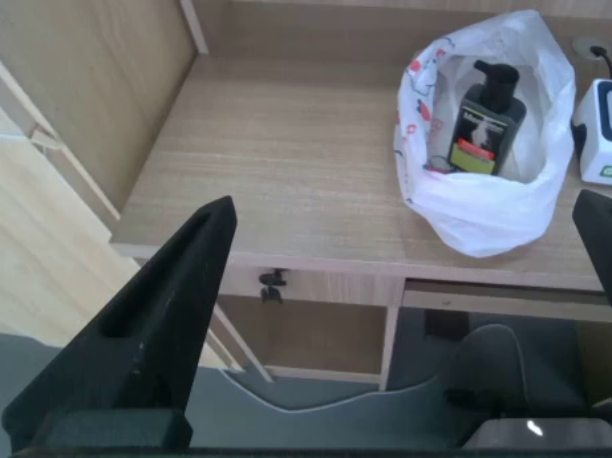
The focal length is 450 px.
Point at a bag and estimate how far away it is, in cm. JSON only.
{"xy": [487, 213], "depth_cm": 40.9}
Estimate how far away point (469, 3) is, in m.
0.689
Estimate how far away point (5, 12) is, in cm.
35.5
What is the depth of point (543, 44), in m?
0.548
